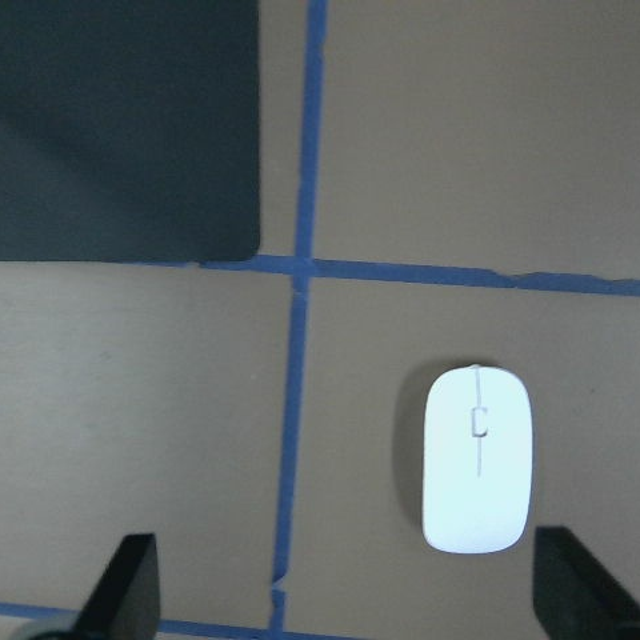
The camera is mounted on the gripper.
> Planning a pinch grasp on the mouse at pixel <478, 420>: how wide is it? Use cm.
5.9 cm.
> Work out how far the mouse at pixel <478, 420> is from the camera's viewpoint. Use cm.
34.0 cm.
